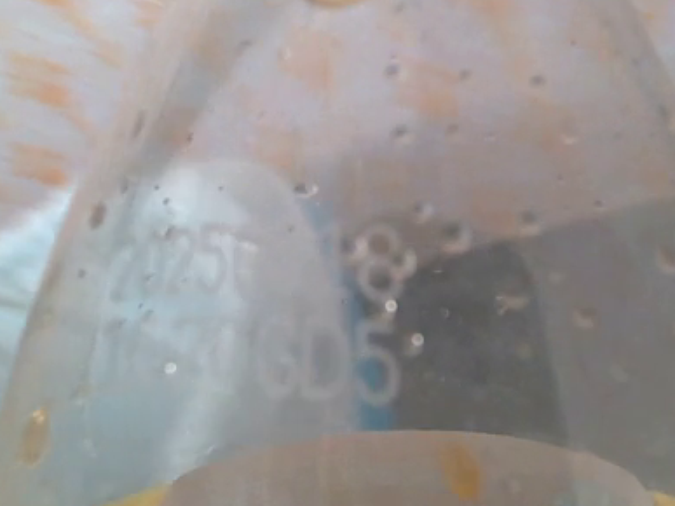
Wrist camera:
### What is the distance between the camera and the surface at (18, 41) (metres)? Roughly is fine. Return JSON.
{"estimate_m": 0.54}

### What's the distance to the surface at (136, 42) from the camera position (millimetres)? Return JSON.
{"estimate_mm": 520}

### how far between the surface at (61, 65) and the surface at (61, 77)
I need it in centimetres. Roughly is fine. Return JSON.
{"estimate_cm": 1}

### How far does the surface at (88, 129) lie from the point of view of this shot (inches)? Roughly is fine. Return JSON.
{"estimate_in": 23}

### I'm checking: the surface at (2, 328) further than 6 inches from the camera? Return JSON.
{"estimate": true}

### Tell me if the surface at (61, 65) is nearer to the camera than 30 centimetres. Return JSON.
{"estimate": false}

